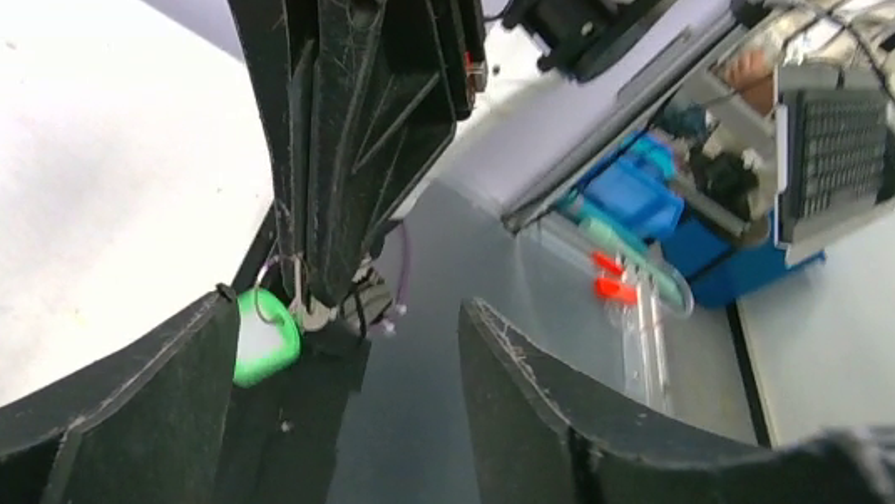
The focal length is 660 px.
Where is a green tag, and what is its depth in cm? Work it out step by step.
Position in the image: (266, 349)
Opposite edges: (266, 376), (270, 293)
Apparent size = √((270 − 266)² + (376 − 293)²) = 83 px
Physical size ≈ 2.4 cm
Depth = focal length × physical size / apparent size = 660 × 2.4 / 83 = 19.1 cm
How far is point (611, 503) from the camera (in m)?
0.055
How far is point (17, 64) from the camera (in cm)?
66.8
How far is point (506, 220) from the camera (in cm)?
94.4
